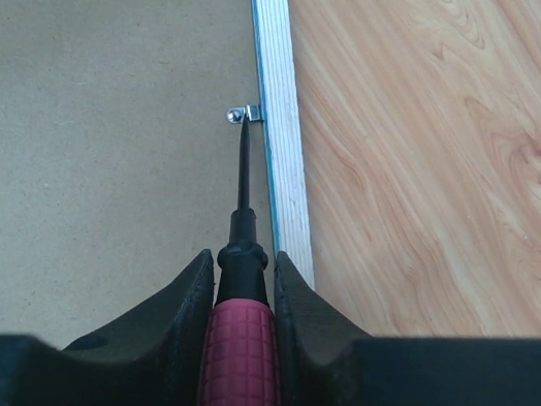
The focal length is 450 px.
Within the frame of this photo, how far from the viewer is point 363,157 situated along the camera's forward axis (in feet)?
0.75

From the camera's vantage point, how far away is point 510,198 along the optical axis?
9.63 inches

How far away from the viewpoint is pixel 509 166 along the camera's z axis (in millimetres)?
246

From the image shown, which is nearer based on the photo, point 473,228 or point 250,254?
point 250,254

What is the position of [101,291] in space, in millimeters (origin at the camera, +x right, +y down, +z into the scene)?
(-73, 39, 191)

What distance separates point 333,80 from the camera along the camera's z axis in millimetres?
231

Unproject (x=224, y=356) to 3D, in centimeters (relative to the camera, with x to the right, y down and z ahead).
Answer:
(-1.1, 3.8, 10.9)

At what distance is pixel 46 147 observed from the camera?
0.19m

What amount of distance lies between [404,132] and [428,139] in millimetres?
15

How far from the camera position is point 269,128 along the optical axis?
0.21 metres

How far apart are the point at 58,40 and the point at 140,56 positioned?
0.120ft

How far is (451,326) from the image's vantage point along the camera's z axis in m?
0.23

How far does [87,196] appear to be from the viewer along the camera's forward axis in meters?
0.19

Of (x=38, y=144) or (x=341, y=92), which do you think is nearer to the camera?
(x=38, y=144)

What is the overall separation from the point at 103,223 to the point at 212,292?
0.09 m

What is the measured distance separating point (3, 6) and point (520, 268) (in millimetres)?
287

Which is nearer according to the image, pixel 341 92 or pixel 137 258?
pixel 137 258

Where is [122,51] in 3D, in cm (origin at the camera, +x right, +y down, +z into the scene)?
(-6.8, -7.0, 20.3)

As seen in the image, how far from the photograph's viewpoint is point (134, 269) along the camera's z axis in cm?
19.5

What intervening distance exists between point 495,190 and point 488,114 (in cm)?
4.3

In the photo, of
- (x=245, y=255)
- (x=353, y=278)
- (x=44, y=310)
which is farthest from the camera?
(x=353, y=278)

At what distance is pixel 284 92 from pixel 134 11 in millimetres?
80

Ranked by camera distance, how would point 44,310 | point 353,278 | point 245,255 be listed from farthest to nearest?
point 353,278
point 44,310
point 245,255
